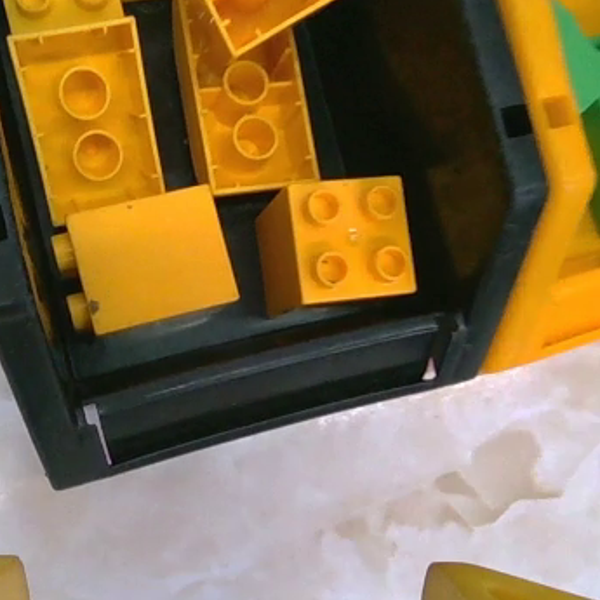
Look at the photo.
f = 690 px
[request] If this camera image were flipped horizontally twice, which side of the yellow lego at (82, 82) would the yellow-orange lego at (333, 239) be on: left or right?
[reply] Right.
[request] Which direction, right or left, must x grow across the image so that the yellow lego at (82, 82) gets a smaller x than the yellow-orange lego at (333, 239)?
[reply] Right.
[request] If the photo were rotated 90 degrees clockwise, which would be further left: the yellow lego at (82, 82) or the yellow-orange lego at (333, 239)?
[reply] The yellow-orange lego.
